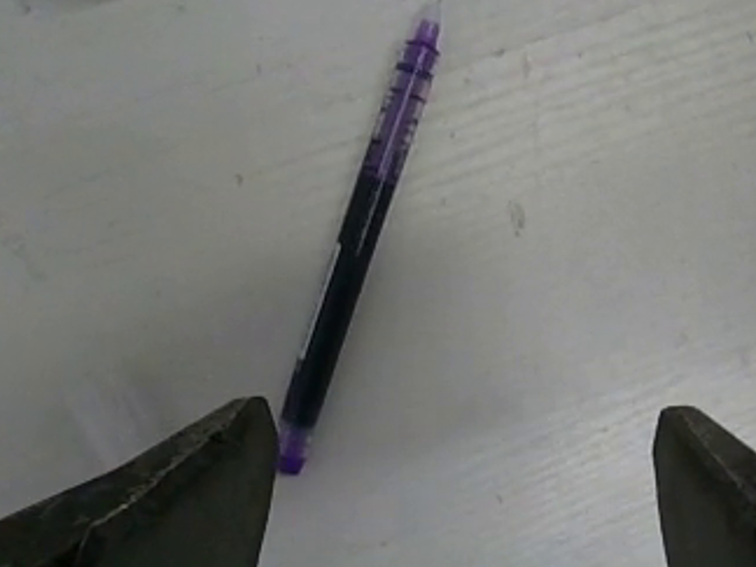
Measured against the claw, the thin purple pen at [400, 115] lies left.
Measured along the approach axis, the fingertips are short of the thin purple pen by 97 millimetres.
